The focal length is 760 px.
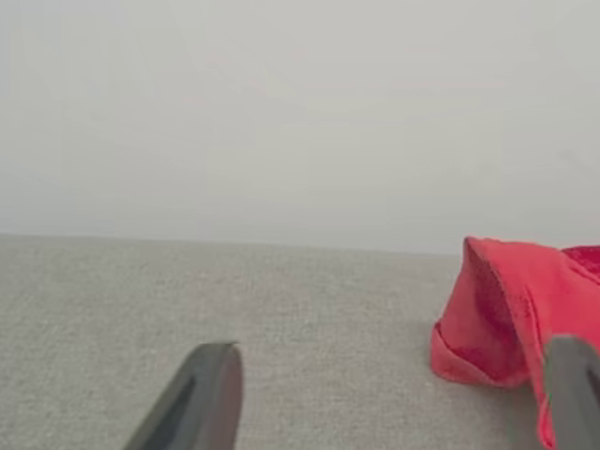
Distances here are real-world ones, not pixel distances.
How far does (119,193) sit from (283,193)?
13.8 centimetres

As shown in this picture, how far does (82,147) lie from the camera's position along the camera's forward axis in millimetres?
645

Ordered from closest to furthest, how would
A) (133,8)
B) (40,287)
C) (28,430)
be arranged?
(28,430)
(40,287)
(133,8)

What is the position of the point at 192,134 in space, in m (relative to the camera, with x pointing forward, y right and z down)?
(0.652, -0.088, -0.075)

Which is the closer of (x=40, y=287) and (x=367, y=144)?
(x=40, y=287)

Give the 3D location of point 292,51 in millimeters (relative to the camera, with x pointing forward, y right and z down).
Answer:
(631, -5, -142)

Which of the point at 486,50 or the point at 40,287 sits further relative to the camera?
the point at 486,50

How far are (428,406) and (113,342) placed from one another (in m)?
0.151

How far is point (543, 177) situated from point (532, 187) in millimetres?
14

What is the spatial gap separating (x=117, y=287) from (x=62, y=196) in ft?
0.894

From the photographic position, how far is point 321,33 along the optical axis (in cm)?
62.7

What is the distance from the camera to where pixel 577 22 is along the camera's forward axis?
641 millimetres

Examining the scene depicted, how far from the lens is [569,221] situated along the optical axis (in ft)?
2.385

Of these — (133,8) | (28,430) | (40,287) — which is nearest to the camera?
(28,430)

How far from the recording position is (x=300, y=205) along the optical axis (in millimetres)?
692

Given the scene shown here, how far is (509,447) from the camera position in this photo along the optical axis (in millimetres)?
294

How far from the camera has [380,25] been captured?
62.9 cm

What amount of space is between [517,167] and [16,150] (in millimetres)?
433

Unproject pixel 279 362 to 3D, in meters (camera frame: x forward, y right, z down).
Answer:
(0.351, -0.008, 0.064)

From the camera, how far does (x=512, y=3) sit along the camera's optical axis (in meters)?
0.629

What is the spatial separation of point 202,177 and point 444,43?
239 millimetres

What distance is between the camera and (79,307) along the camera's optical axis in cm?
39.7

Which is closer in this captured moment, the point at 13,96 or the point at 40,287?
the point at 40,287
